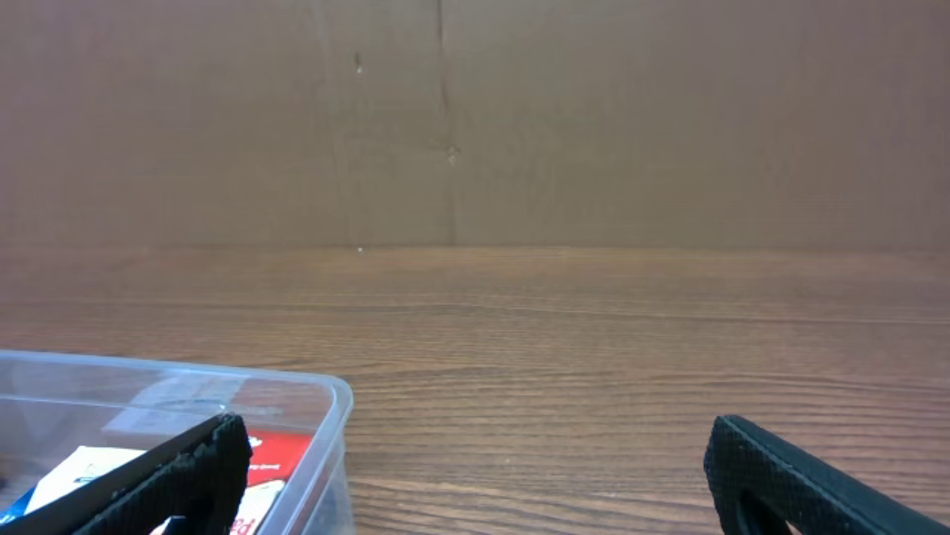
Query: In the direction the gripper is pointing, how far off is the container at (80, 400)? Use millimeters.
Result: Approx. 159 mm.
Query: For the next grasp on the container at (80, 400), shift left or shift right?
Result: Left.
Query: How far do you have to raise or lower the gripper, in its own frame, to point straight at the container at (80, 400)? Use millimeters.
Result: 127 mm down.
